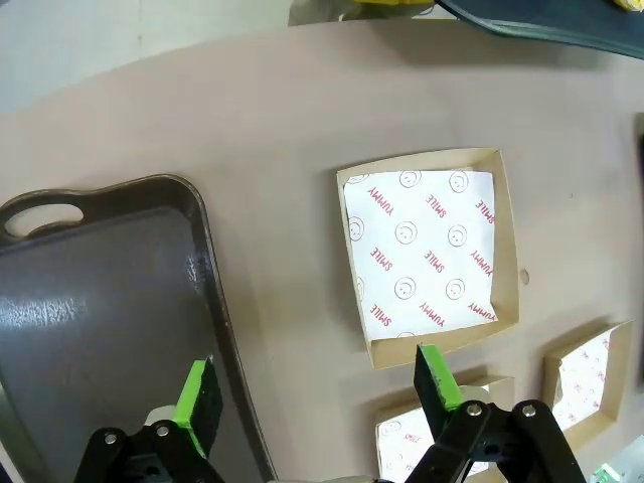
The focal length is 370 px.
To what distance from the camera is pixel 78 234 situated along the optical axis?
0.24 meters

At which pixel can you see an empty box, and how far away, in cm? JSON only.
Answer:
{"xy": [428, 253], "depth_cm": 27.9}

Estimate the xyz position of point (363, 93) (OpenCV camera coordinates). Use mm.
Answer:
(33, -118, 264)

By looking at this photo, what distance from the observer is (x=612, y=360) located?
1.066 ft

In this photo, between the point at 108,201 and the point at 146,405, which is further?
the point at 146,405

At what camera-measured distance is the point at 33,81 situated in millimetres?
567

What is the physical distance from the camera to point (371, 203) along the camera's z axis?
0.27 metres

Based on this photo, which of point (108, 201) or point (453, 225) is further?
point (453, 225)

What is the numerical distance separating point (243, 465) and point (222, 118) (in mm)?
287

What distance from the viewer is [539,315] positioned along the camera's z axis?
301 millimetres

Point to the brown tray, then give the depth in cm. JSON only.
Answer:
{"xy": [102, 322], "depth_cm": 25.0}

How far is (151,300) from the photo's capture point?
0.834ft

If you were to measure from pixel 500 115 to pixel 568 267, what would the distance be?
6.37 inches

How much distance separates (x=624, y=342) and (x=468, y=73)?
1.199ft

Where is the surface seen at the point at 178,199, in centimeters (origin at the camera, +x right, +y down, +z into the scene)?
(-10.0, -3.3, 24.2)

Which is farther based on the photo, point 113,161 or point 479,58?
point 479,58

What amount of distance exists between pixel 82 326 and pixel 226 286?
132mm

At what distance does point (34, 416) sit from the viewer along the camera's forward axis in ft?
0.81

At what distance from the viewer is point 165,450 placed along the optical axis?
79mm
